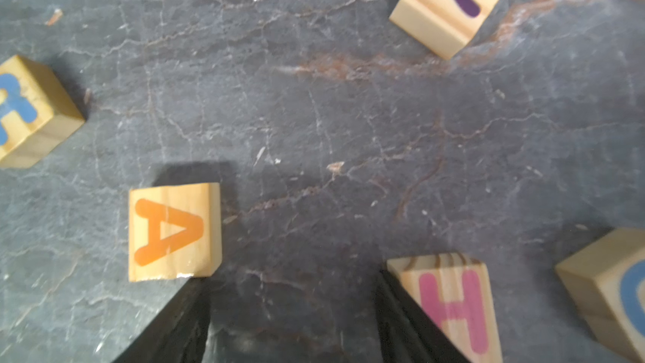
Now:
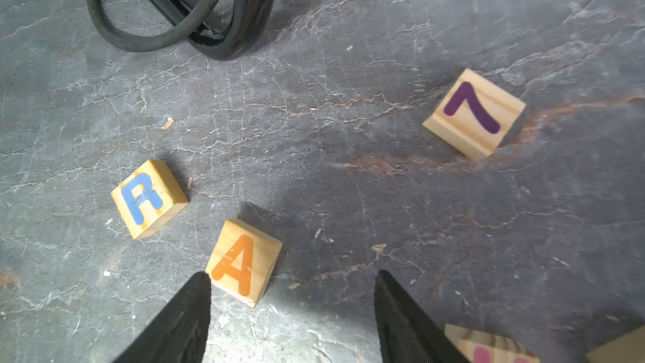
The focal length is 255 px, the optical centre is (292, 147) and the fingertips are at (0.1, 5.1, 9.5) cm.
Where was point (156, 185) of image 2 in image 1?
[26, 89]
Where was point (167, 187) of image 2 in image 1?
[44, 93]
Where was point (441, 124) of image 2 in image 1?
[413, 7]
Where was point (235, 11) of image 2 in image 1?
out of view
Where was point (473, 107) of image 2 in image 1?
out of view
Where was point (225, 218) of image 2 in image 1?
[138, 140]
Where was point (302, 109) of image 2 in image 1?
[242, 0]
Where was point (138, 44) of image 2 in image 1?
out of view
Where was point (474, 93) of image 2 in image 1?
out of view
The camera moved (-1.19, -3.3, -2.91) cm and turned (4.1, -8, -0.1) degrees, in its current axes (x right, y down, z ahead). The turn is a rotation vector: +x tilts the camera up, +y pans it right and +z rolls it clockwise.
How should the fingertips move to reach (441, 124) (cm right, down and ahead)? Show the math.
Same point in image 1: (413, 7)
Lens distortion: small
Corrected for the turn = (413, 7) rotated by (-4.1, 8, 0.1) degrees = (455, 20)
Disparity in y = 20 − 124 = -104 px
Pixels from centre = 20 − 147 = -127 px
Depth = (focal length × move down − pixels from centre × move ahead) / disparity = (255 × (-3.3) − (-127) × (-2.91)) / (-104) = (-841.5 − 369.57) / (-104) = -1211.07 / (-104) = 11.6 cm
Right of the camera = (x − centre x) × depth / focal length = (441 − 292) × 11.6 / 255 = 6.8 cm
Down from the camera = (y − centre y) × depth / focal length = (124 − 147) × 11.6 / 255 = -1.0 cm
From the fingertips = (right, down, depth) − fingertips = (6.8, -1.0, 11.6) − (0.1, 5.1, 9.5) = (6.7, -6.1, 2.1) cm
Would closing now pinch that exact spot? no
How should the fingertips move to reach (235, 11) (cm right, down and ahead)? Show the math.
Same point in image 1: out of view, so can't triangulate
Estimated depth ≈ 12.9 cm
Right of the camera ≈ -2.9 cm
Down from the camera ≈ -6.4 cm
From the fingertips = (right, down, depth) − fingertips = (-2.9, -6.4, 12.9) − (0.1, 5.1, 9.5) = (-3.0, -11.5, 3.4) cm
Would closing now pinch that exact spot? no
